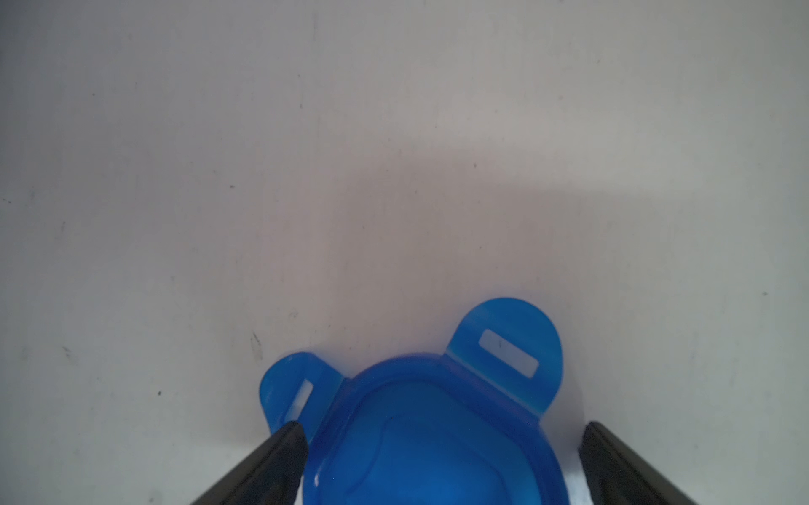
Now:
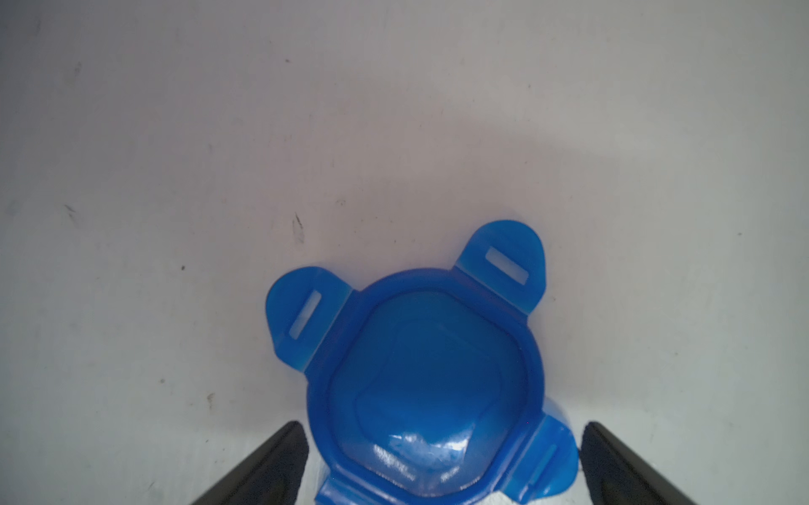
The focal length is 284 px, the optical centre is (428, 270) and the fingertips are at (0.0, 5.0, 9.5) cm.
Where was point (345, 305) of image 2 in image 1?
[338, 393]
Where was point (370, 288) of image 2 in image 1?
[360, 376]
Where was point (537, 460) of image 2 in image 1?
out of view
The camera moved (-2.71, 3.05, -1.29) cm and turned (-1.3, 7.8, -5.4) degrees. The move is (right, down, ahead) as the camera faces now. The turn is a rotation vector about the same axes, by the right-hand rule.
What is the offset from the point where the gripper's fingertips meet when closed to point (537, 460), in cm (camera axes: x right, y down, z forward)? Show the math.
Match in image 1: out of view, so can't triangulate
Depth by eye ~ 10.7 cm
Right of the camera ~ 4.0 cm
Down from the camera ~ 6.7 cm
From the fingertips = (right, down, depth) - fingertips = (4.0, 6.7, 10.7) - (0.0, 5.0, 9.5) = (4.0, 1.7, 1.2) cm
Between the fingers? no
